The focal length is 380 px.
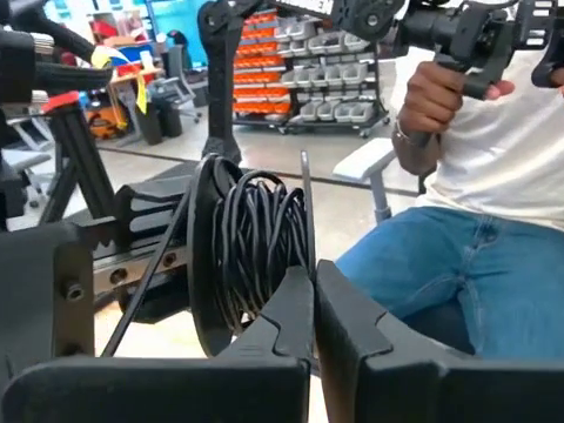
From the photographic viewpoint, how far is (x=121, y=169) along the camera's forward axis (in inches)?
151.87

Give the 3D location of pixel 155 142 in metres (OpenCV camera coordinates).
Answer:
(-1.517, -0.824, 4.562)

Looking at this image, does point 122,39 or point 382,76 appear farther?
point 122,39

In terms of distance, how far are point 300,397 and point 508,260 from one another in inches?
32.62

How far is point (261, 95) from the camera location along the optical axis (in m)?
3.987

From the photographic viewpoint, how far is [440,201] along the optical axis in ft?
2.917

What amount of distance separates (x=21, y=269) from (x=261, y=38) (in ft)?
13.113

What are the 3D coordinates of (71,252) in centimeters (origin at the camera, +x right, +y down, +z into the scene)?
(-5.5, 1.1, 9.9)

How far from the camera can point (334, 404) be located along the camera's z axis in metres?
0.077

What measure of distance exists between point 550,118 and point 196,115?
476.2 cm

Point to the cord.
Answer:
(254, 254)

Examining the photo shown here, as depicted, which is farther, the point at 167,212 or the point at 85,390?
the point at 167,212

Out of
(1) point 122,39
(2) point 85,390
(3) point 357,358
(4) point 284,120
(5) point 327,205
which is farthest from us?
(1) point 122,39

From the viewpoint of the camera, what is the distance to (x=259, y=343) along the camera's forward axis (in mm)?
61

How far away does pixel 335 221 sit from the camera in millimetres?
2314

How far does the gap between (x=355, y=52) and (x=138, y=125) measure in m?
2.707

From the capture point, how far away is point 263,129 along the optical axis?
4.388m

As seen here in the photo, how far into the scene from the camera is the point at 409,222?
0.860 m
